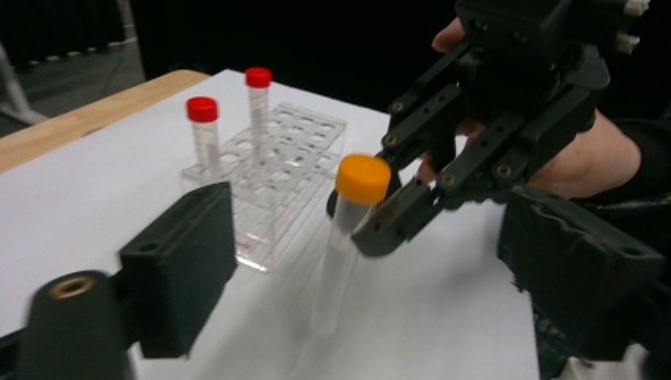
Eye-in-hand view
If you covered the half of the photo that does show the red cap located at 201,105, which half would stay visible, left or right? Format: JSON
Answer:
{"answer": "right"}
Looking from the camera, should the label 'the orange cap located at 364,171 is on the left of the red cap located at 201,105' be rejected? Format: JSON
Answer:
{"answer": "yes"}
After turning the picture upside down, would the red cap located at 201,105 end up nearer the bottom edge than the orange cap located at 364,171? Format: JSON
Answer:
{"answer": "yes"}
